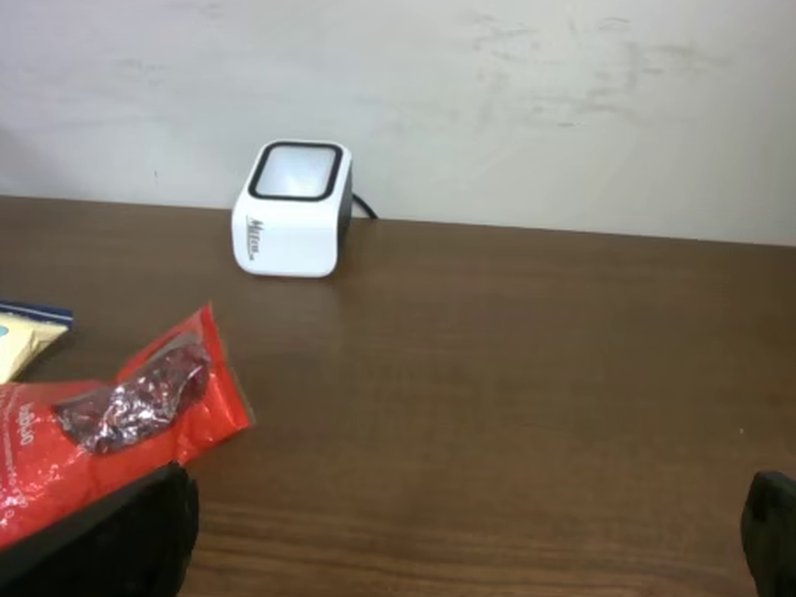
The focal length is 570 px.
fingertips to the red snack packet along approach axis - 141 millimeters
the red snack packet side relative to gripper (left/right) - Left
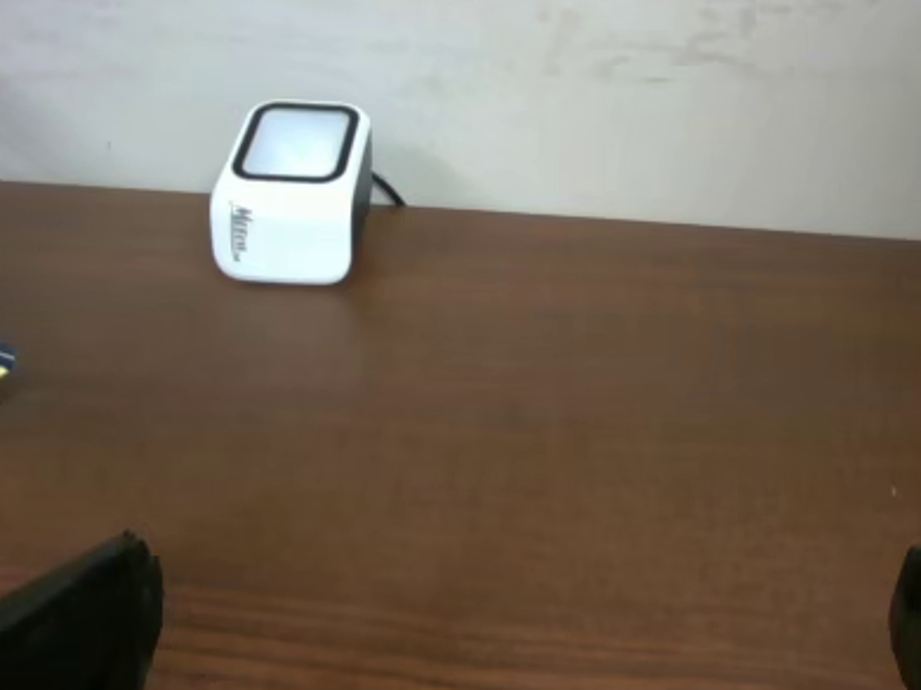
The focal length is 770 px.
fingertips to the white scanner along approach axis - 390 millimeters
the white scanner side relative to gripper (left/right) - Left
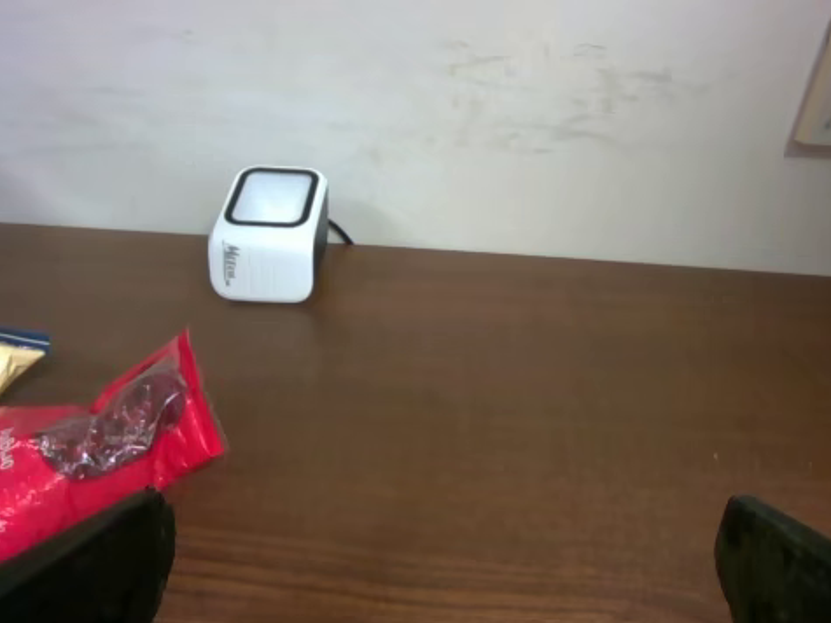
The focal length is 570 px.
fingertips to the red snack packet along approach axis - 141 millimeters
the white scanner side relative to gripper (left/right) - Left
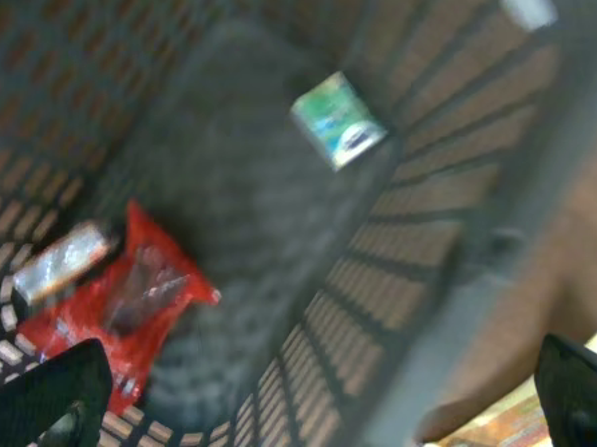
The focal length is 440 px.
fingertips to the red packet @ (x=71, y=324) along approach axis - 206 millimeters
the red packet @ (x=71, y=324) side relative to gripper (left/right) - Left
